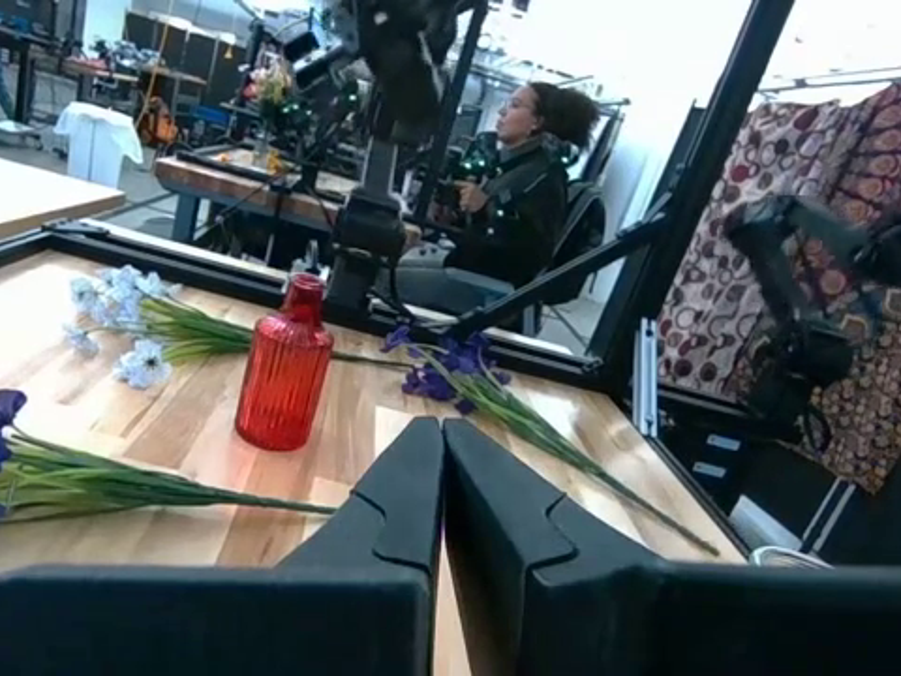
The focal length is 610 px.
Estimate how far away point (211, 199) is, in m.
1.74
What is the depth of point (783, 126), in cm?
302.9
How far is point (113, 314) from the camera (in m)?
0.59
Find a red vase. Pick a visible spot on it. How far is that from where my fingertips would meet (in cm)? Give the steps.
Where the fingertips would meet: pixel (447, 449), depth ≈ 11.0 cm
Red vase: pixel (293, 340), depth ≈ 43.5 cm
Forward = object depth − fingertip depth = 43.5 − 11.0 = 32.5 cm
Right of the fingertips ≈ -7.9 cm
Down from the fingertips ≈ -2.1 cm
Distance = √(forward² + right² + down²) = √(32.5² + (-7.9)² + (-2.1)²) = 33.5 cm
